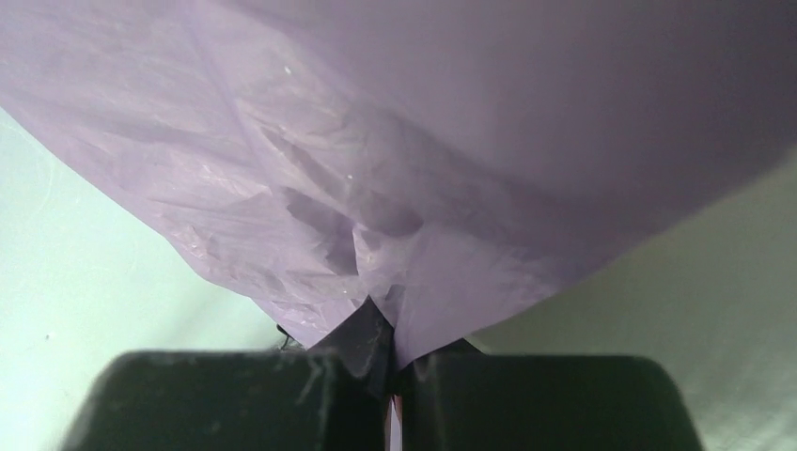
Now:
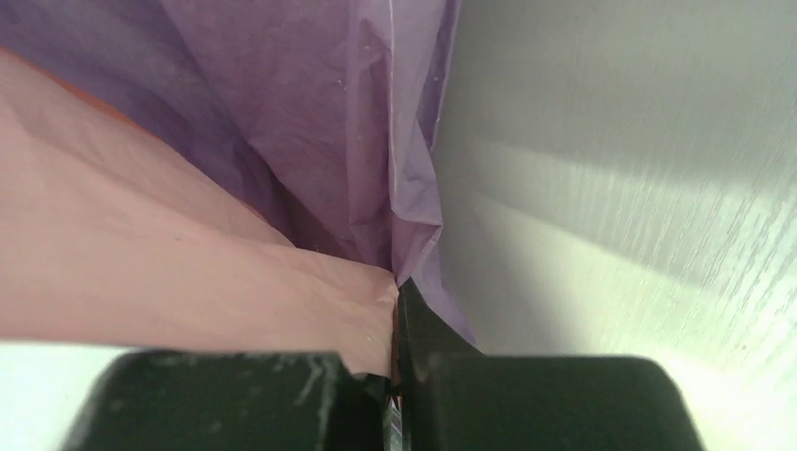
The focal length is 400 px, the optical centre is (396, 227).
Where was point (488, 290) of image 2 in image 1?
hidden
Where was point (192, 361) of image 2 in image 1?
on the gripper
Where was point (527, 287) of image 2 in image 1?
hidden
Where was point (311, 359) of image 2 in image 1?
on the gripper
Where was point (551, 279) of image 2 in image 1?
hidden
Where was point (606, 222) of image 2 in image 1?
hidden
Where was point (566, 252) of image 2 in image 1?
hidden
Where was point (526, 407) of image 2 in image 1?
on the gripper
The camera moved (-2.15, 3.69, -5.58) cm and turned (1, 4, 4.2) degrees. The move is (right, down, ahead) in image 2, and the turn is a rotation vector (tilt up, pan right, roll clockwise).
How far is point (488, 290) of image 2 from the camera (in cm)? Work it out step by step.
Match in image 1: hidden, so can't triangulate
Depth ≈ 21.6 cm
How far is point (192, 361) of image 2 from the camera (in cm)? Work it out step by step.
Match in image 1: it moves with the camera, so can't triangulate
Depth ≈ 3.1 cm
